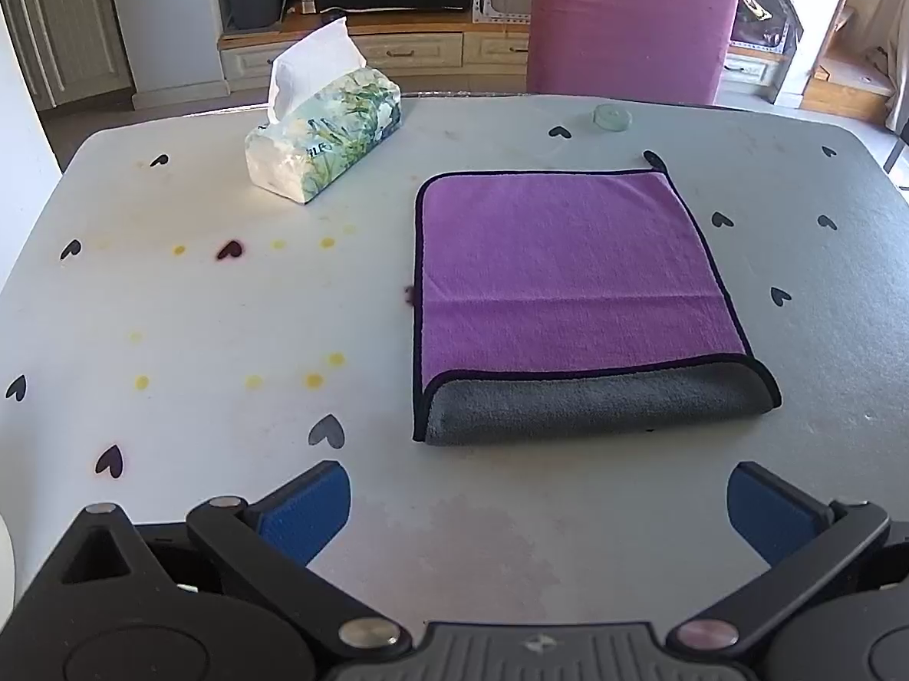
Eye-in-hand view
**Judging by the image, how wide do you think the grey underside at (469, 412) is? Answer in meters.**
Roughly 0.045 meters

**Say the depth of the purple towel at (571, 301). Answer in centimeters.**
Roughly 50.3 centimeters

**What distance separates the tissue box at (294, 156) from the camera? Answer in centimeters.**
Roughly 50.3 centimeters

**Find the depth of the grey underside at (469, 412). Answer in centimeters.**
Roughly 41.0 centimeters

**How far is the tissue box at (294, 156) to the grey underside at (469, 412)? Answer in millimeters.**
Roughly 310 millimeters

